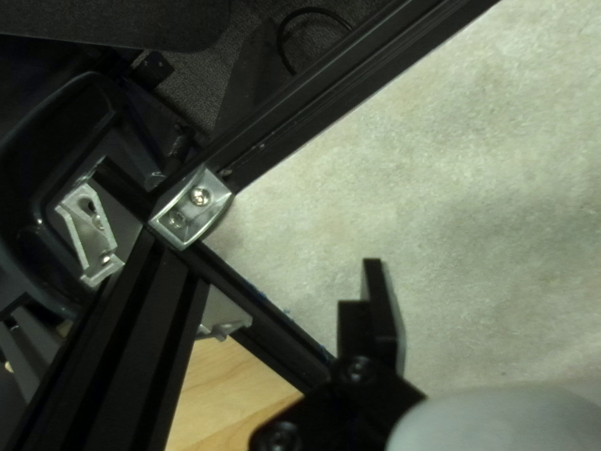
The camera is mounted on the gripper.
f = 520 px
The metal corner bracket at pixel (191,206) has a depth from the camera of 0.226 m.
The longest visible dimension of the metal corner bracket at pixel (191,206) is 0.035 m.
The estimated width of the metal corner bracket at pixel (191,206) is 0.020 m.
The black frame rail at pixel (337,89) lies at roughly 0.204 m from the camera.
